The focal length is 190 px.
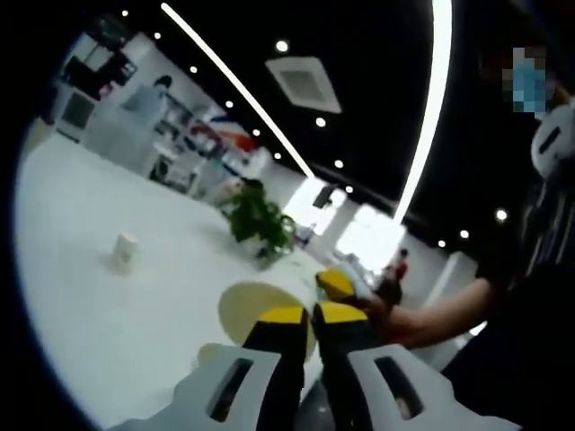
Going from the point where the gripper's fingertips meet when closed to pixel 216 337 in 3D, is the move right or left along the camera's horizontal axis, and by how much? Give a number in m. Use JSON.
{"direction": "left", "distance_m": 0.178}

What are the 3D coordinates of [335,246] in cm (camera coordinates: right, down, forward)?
(78.4, 71.0, 537.8)

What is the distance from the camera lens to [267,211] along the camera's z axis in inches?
32.59

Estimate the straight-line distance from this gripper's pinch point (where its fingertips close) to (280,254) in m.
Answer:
0.74

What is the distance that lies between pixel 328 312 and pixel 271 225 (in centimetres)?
73.4

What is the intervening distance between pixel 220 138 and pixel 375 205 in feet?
16.47

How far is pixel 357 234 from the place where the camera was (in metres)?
5.33

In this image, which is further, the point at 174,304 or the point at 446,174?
the point at 446,174

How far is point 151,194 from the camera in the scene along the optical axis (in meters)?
0.66

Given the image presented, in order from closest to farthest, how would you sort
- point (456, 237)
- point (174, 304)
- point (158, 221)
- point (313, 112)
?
1. point (174, 304)
2. point (158, 221)
3. point (313, 112)
4. point (456, 237)

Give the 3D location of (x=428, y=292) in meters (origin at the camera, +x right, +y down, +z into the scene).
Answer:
(3.323, 1.960, 4.283)

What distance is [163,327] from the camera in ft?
0.73

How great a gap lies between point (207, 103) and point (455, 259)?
7788mm

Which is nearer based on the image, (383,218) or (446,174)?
(446,174)

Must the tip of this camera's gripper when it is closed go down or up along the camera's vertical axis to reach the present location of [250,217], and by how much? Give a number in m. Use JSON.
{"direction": "up", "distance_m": 0.066}

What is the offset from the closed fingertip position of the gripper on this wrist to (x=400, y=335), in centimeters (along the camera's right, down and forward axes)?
(14.7, 12.8, 11.2)

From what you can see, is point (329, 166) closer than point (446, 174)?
No

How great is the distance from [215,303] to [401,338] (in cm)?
40.6

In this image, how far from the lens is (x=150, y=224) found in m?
0.47

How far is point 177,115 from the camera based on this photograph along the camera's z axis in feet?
10.95

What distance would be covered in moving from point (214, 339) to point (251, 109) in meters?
5.83

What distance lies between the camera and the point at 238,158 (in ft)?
18.27

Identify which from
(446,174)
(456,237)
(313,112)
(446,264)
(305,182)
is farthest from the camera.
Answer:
(305,182)

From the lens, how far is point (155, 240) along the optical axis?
431 mm

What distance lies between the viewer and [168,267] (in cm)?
38.2

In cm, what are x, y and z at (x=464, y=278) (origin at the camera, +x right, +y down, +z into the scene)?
(390.4, 143.5, 344.5)

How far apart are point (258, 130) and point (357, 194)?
3823 millimetres
